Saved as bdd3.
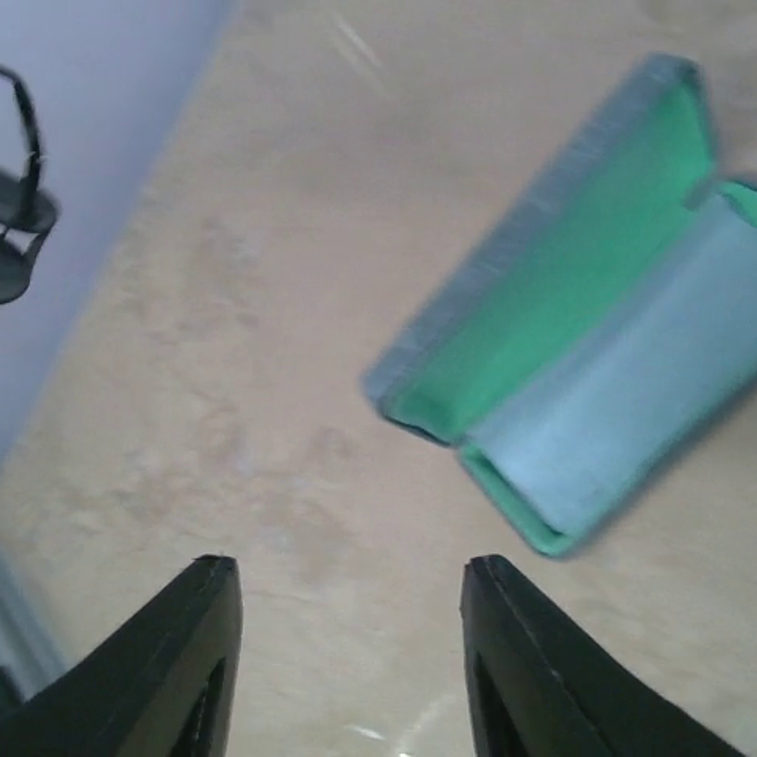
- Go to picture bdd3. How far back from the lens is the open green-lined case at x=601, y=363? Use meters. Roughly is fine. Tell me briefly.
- About 0.27 m from the camera.
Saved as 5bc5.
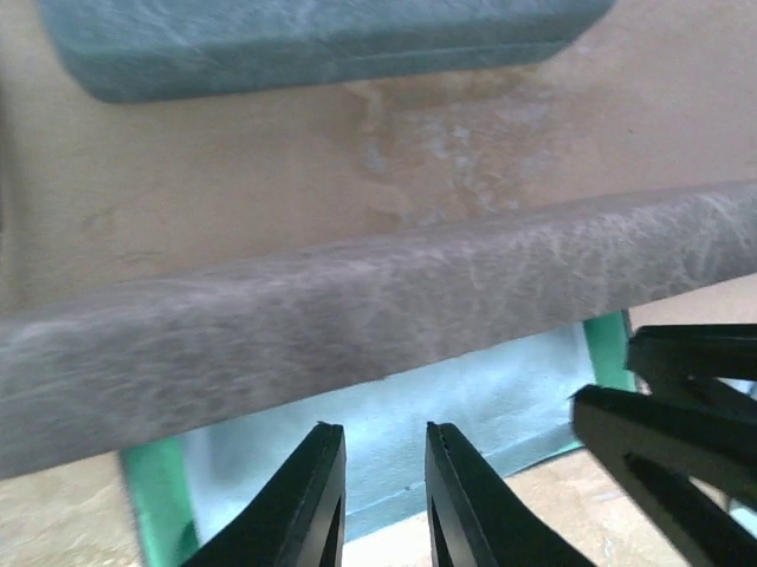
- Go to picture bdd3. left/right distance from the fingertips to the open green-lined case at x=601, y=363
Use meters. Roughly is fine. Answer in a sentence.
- That's 0.11 m to the right.
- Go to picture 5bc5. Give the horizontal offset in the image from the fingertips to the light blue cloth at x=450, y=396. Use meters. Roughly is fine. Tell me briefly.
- Around 0.02 m to the right.
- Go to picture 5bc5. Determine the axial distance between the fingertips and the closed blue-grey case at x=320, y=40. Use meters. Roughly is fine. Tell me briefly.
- Approximately 0.06 m.
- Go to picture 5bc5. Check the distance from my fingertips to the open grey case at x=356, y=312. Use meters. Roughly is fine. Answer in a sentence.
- It's 0.04 m.
